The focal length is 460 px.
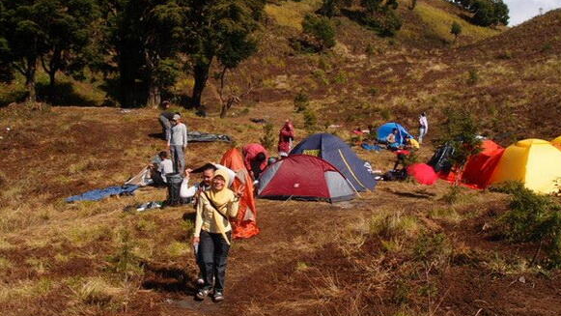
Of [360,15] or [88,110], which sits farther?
[360,15]

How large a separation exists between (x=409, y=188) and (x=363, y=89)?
21.8m

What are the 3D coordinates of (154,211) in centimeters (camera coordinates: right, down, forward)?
(-299, 125, 1072)

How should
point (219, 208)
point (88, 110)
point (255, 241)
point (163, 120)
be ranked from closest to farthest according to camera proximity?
point (219, 208) < point (255, 241) < point (163, 120) < point (88, 110)

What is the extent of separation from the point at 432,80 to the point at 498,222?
2659 cm

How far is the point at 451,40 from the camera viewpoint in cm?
8073

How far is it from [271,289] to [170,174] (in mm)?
5487

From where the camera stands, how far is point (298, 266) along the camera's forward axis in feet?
24.2

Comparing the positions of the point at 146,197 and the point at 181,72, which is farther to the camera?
the point at 181,72

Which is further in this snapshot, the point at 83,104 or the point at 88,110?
the point at 83,104

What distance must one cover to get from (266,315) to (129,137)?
578 inches

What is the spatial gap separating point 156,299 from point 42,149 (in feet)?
44.2

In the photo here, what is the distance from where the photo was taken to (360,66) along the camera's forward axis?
42974 millimetres

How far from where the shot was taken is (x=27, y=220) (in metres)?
11.5

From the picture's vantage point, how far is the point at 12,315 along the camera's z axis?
568cm

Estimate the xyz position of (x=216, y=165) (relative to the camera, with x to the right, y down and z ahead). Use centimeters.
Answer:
(-90, 11, 649)

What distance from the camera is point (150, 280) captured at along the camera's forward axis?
23.3ft

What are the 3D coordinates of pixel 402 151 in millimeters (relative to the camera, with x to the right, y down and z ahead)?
(4319, -228, 16620)

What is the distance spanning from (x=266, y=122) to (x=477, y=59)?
2199 cm

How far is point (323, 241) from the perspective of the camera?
8.57 meters

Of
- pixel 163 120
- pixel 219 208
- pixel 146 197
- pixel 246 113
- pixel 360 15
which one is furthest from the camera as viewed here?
pixel 360 15

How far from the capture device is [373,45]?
60.9 m

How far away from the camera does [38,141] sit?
18019mm
